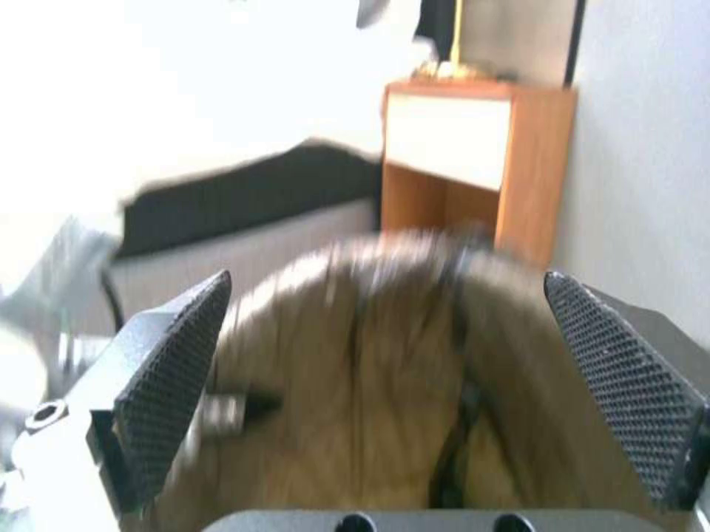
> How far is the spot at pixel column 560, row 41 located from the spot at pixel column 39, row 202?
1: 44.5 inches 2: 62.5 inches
1
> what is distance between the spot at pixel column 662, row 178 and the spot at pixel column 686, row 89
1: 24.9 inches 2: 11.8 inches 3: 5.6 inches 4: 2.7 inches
3
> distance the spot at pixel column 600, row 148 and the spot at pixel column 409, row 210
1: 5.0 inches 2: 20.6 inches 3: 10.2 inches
2
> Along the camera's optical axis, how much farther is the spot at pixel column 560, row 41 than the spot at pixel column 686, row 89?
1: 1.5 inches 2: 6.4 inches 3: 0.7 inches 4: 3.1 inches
2
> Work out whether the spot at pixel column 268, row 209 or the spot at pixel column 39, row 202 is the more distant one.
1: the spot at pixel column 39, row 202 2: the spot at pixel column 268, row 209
2
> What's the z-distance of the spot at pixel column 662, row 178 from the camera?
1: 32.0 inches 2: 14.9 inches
1
